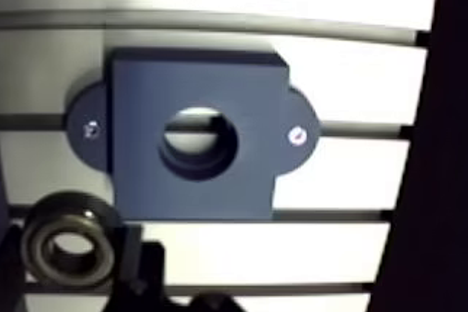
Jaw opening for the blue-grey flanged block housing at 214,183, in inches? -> The blue-grey flanged block housing at 214,183: about 3 inches.
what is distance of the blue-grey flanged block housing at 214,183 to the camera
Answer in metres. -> Its depth is about 0.25 metres.
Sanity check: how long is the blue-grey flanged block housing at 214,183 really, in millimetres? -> Around 116 millimetres, longest side.
